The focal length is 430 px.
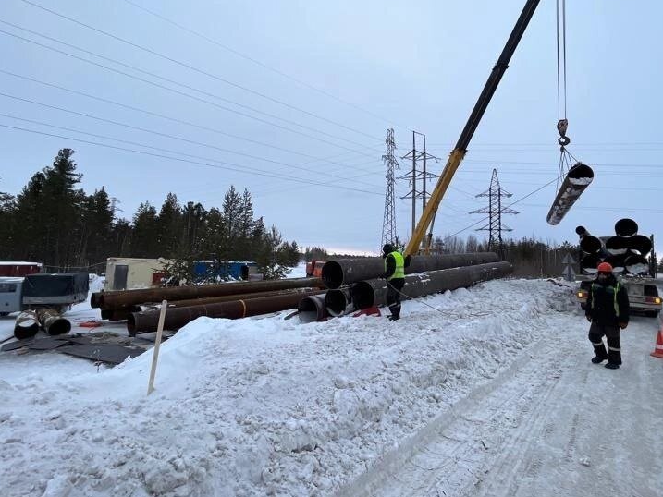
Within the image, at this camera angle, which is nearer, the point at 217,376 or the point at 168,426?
the point at 168,426

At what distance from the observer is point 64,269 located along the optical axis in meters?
46.8

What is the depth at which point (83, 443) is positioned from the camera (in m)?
3.59

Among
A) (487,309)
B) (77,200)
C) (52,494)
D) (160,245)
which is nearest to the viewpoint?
(52,494)

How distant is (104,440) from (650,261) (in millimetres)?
15683

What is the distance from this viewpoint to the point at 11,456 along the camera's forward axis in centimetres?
341

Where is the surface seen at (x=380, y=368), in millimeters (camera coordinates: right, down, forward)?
(672, 1582, 5937)

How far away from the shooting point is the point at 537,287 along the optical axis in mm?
17477

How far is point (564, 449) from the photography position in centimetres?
436

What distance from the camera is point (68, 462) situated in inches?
132

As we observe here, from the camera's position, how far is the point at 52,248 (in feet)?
158

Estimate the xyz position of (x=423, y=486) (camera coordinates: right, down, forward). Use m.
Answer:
(0.78, 1.99, 3.82)

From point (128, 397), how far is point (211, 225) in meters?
23.4

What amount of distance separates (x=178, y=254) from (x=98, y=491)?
22822 millimetres

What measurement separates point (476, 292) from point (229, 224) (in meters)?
22.0

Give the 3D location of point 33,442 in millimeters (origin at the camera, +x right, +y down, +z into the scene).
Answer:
(-2280, 1479, 3623)

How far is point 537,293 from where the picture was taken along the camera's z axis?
16.0 meters

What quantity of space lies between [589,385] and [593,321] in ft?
6.40

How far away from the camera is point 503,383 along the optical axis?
21.4 feet

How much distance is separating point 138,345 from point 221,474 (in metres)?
10.1

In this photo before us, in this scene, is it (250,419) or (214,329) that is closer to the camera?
(250,419)

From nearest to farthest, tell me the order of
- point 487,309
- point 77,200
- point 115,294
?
point 487,309
point 115,294
point 77,200

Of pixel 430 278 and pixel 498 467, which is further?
pixel 430 278
